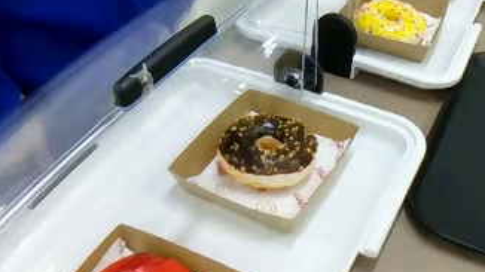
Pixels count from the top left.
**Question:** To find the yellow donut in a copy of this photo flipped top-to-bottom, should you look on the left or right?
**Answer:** right

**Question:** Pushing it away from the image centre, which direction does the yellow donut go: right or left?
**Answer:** right

